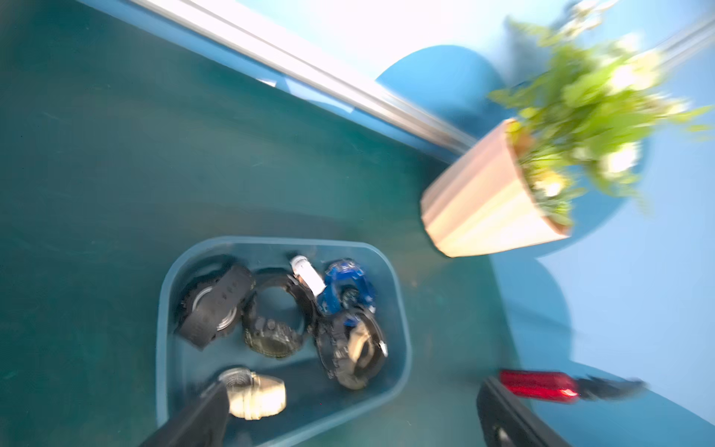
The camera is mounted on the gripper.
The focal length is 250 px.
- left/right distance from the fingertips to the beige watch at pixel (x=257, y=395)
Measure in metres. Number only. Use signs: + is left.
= +0.077
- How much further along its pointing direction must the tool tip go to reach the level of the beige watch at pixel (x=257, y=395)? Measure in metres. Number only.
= 0.062
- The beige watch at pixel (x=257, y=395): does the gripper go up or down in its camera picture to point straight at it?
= down
